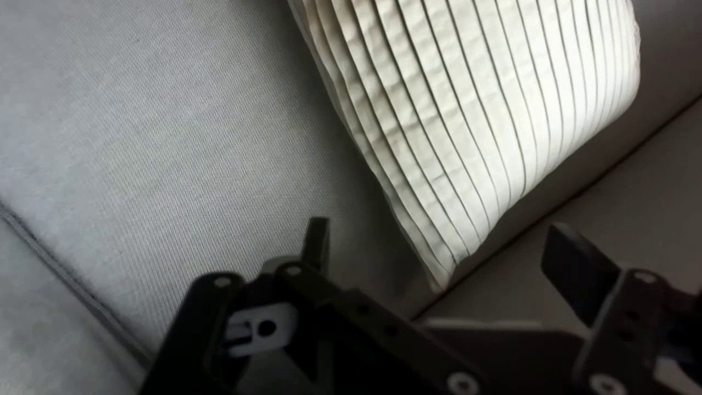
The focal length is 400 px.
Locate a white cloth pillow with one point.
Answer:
(471,104)

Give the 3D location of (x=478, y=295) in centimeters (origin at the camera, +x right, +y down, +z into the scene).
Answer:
(11.7, 9.3, 38.0)

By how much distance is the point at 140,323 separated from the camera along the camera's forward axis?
0.345 meters

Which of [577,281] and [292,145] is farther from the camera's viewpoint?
[292,145]

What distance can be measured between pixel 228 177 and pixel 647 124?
1.529ft

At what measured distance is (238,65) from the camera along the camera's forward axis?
334 mm

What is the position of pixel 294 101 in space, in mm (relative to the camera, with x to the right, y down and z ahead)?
(-52, -84, 350)

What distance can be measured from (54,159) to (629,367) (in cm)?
37.3

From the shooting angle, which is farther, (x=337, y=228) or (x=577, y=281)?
(x=337, y=228)

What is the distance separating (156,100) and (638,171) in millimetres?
464

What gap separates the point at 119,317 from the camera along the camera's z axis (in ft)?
1.115

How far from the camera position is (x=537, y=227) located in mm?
423

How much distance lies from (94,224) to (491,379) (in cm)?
34.2

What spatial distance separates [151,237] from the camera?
334mm

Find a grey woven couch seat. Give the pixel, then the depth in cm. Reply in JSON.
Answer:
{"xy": [192, 142], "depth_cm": 33.2}

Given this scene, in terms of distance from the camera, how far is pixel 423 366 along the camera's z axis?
0.072 meters

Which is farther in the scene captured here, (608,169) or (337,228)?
(608,169)

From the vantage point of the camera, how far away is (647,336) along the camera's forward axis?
8.5 cm

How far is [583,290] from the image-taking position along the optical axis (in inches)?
5.22
